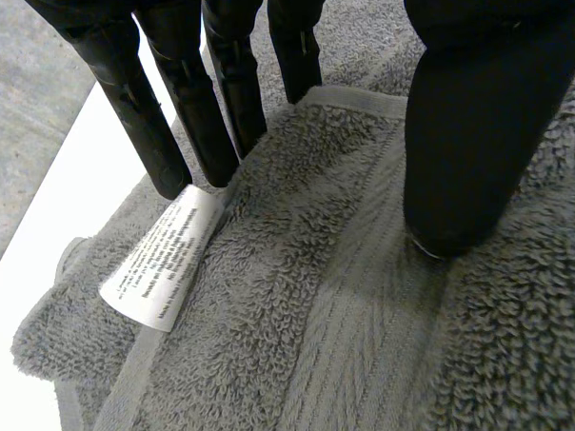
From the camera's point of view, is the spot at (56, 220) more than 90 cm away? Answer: no
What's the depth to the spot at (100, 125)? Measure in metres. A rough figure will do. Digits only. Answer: 0.43
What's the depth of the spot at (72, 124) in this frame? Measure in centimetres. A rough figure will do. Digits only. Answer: 51
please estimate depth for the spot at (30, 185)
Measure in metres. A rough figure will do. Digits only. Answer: 0.48
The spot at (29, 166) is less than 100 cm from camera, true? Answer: yes
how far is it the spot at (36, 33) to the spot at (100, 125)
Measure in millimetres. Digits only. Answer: 171
